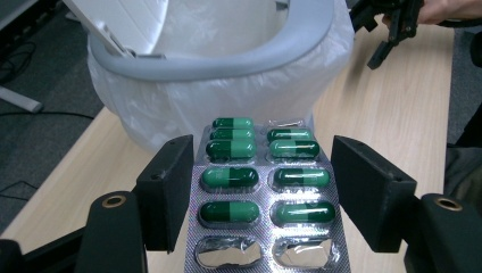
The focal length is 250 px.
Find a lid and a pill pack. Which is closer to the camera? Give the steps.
Lid: at (124, 22), depth ≈ 19.7 cm
Pill pack: at (265, 228), depth ≈ 7.8 cm
Compare the depths: 7.8 < 19.7
Closer: pill pack
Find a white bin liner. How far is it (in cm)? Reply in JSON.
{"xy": [165, 109], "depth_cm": 20.2}
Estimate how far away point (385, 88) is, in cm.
44.1
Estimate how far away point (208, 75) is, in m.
0.177
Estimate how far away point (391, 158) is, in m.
0.378
